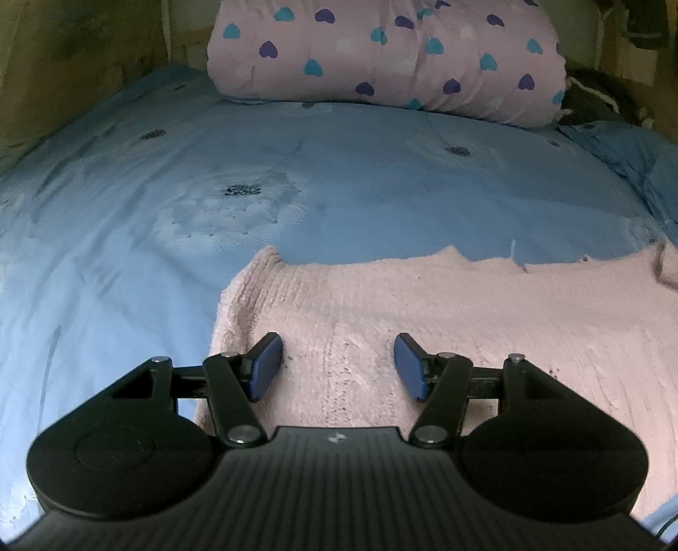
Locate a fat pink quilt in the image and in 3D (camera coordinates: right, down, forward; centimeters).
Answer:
(382, 59), at (8.7, -41.8, 53.8)

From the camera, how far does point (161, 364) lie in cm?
8.7

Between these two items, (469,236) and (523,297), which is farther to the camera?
(469,236)

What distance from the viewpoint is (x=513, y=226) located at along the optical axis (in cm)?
29.2

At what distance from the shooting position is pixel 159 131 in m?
0.538

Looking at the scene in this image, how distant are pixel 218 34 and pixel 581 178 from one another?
794 mm

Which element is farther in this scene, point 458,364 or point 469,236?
point 469,236

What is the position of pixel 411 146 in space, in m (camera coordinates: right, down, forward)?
(0.113, -0.188, 0.463)

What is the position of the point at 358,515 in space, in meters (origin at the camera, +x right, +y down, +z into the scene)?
(0.003, 0.041, 0.041)

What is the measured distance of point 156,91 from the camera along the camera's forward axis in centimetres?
84.0

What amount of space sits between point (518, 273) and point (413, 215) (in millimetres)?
118

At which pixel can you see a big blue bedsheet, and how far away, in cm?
(339, 170), 37.5 cm

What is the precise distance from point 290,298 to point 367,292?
4.5 cm

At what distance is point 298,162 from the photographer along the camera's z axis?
1.286ft

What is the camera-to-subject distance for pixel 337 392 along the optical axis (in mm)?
126

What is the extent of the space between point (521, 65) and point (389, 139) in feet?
1.250

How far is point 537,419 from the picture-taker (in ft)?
0.189

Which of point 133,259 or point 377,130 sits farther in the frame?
point 377,130

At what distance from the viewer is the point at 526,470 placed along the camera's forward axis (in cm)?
4.4
